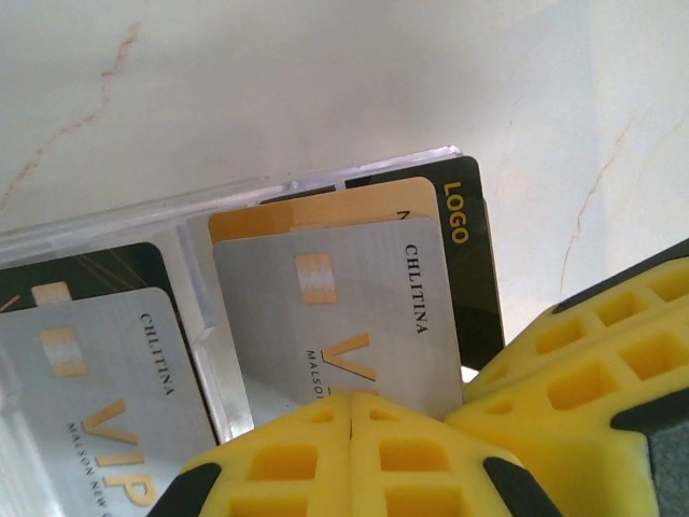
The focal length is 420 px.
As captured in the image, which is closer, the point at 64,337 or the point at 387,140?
the point at 64,337

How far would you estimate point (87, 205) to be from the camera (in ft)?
0.367

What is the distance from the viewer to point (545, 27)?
23.4 cm

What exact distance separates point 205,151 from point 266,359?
0.220 ft

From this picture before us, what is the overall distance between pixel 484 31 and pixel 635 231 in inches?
8.64

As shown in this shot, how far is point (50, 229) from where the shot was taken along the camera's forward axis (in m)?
0.107

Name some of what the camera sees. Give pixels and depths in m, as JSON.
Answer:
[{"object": "silver credit card", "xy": [345, 307], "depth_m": 0.091}, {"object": "black card", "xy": [468, 259], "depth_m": 0.105}, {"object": "orange card", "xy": [323, 206], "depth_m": 0.090}]

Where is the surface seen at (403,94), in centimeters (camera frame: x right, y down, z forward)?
(2.4, -6.8, 17.5)

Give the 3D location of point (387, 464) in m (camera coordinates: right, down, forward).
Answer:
(0.007, 0.034, 0.070)

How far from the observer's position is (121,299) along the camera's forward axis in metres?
0.095

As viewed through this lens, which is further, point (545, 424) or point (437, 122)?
point (437, 122)

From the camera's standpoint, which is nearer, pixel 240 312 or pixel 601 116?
pixel 240 312

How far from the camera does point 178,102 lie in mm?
123

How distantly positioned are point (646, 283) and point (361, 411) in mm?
63

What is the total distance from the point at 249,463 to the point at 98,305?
0.055 m

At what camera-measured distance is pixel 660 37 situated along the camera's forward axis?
32.9cm

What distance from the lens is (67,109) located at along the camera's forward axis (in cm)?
10.8

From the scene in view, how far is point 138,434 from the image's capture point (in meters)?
0.101
